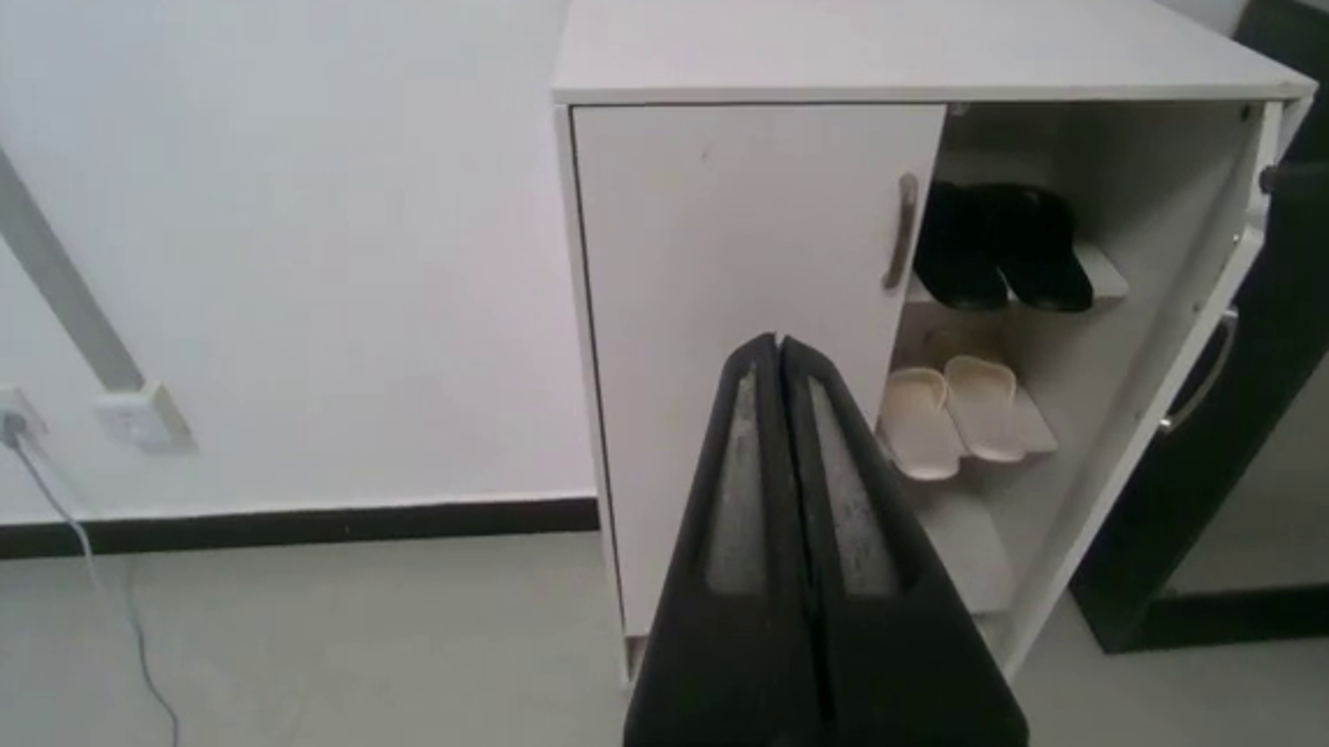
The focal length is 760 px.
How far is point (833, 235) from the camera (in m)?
0.579
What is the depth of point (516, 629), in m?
1.104
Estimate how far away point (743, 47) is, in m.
0.552
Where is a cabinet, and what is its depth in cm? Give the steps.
Location: (908, 35)
Opposite edges: (581, 320), (1209, 331)
Size in the image = √((1209 - 581)² + (331 - 320)²) = 628 px
Real size ≈ 51.4 cm
Distance from the camera = focal length × real size / size in the image = 760 × 51.4 / 628 = 62.2 cm
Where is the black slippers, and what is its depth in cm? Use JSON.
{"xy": [1012, 242], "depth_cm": 77.6}
